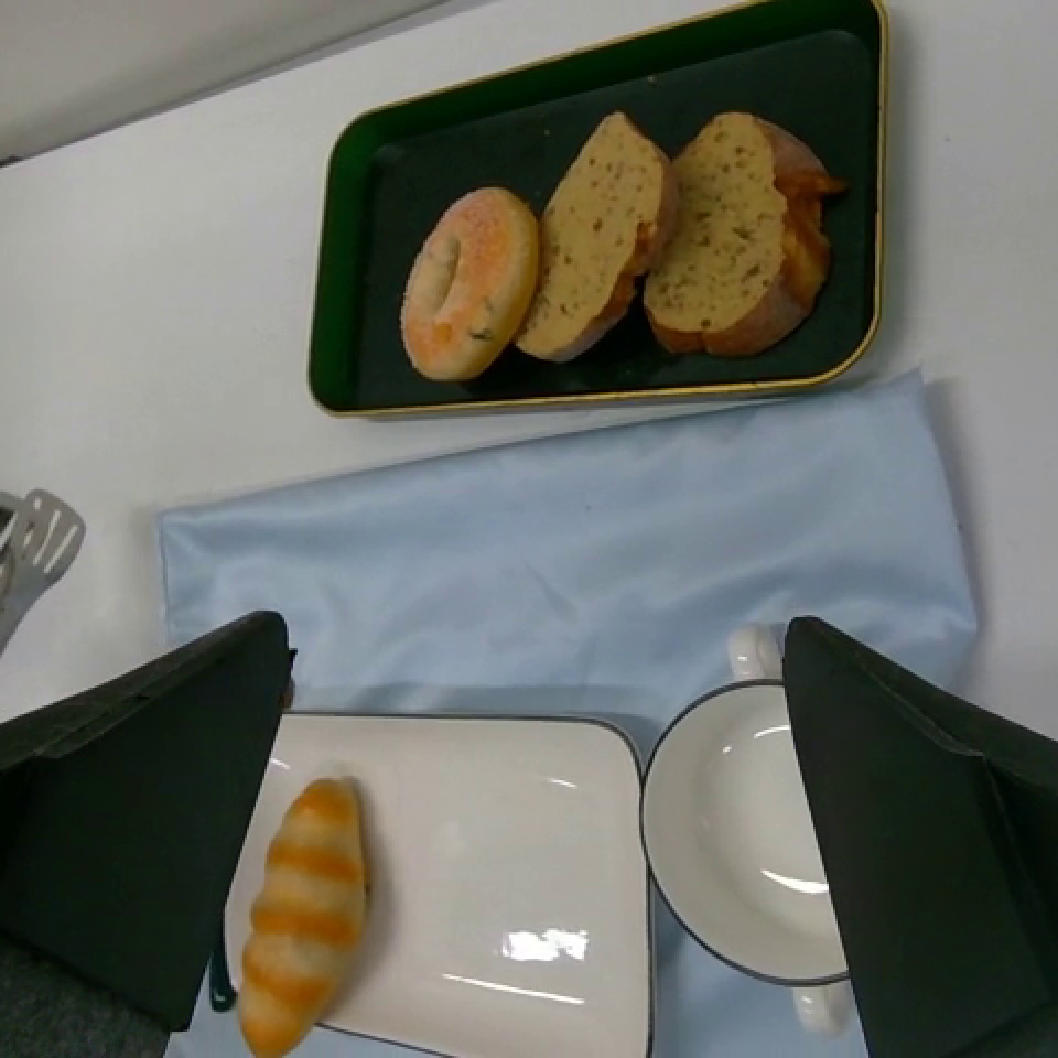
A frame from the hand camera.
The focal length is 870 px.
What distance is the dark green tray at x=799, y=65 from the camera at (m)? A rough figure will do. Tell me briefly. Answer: Roughly 0.40 m.
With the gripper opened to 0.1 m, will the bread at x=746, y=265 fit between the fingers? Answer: Yes
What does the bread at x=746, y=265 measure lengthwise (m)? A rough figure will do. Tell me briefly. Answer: Probably 0.10 m.
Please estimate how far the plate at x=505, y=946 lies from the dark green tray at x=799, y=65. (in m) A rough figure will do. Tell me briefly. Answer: They're about 0.43 m apart.
